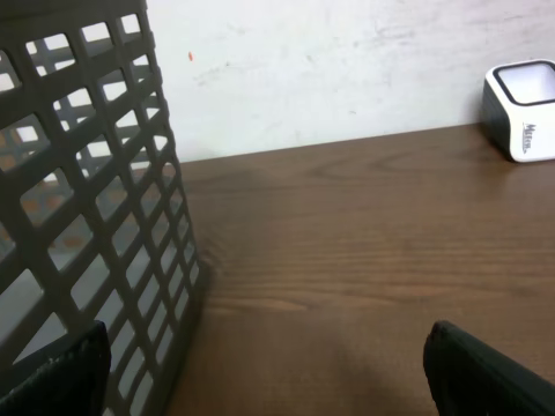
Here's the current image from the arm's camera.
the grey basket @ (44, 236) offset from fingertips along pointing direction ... 53 mm.
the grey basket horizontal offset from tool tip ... Left by 84 mm.
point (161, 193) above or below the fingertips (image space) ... Above.
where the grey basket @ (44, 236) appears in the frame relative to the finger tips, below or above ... Above.
